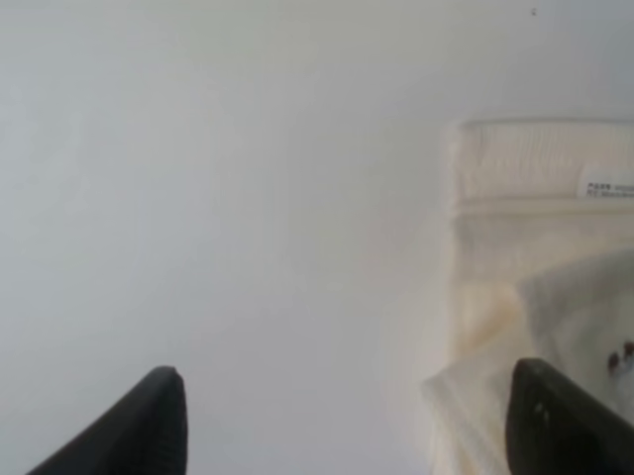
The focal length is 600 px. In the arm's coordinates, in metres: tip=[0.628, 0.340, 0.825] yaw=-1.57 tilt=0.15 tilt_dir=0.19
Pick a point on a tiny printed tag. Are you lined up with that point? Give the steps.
Tiny printed tag: at (606, 185)
Where the gripper would land: (337, 269)
Gap right in the picture ≈ 0.083 m
Gap up in the picture ≈ 0.029 m
Picture right, in the arm's axes = (cos(yaw), sin(yaw)) = (cos(-1.57), sin(-1.57)) = (0.001, -1.000)
Picture up, in the arm's axes = (-sin(yaw), cos(yaw)) = (1.000, 0.001)
Move = gap right × picture right + gap up × picture up = 0.083 × (0.001, -1.000) + 0.029 × (1.000, 0.001) = (0.029, -0.083) m
New position = tip + move = (0.628, 0.340) + (0.029, -0.083) = (0.657, 0.257) m
Distance to move = √(0.029² + (-0.083)²) = 0.088 m
Lined up (within 0.02 m)? 0.088 ≥ 0.02, so no
